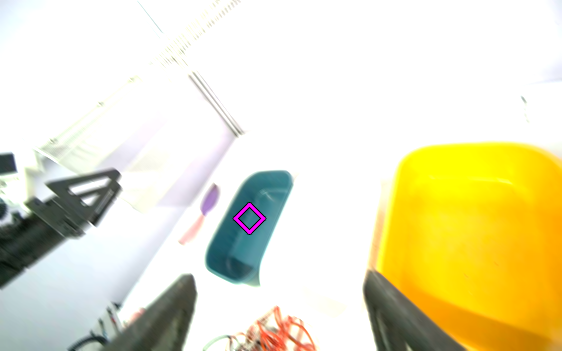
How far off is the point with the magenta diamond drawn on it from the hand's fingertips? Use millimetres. 435 mm
